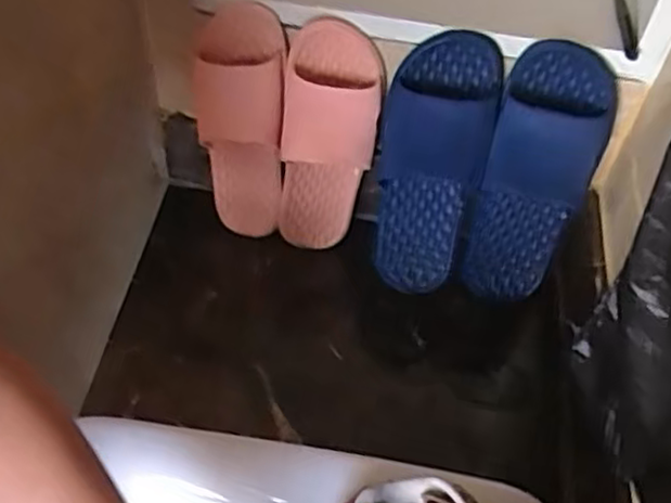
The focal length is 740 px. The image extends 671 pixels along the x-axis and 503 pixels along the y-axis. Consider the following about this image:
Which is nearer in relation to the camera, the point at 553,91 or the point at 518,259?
the point at 553,91

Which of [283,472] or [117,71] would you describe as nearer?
[283,472]

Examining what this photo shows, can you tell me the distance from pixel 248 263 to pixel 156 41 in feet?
0.87

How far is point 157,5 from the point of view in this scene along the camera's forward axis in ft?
2.58

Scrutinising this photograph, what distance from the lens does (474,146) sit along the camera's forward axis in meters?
0.75

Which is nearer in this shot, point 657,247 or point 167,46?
point 657,247

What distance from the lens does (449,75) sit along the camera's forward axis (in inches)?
29.80

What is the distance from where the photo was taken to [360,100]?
30.19 inches

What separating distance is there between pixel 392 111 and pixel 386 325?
0.23 metres

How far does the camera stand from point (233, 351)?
2.643ft

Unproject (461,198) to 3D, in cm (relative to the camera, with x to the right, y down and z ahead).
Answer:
(13.1, -5.5, 80.7)

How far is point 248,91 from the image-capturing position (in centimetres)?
78.9

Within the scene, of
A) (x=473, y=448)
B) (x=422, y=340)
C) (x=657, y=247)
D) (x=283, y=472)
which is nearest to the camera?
(x=657, y=247)

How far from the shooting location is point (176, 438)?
624 millimetres

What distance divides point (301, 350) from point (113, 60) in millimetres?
391

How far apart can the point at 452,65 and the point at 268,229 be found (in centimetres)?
28.2

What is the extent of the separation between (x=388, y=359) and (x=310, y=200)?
20.6 centimetres

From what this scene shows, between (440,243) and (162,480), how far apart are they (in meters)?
0.40

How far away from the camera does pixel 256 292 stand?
2.765 ft

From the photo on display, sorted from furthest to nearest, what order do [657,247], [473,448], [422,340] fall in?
[422,340] > [473,448] > [657,247]

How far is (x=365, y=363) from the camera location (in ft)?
2.64

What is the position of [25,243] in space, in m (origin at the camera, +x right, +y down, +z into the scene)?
(-0.365, -0.010, 0.849)

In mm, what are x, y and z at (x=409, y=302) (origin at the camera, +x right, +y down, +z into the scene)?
(83, 59, 851)
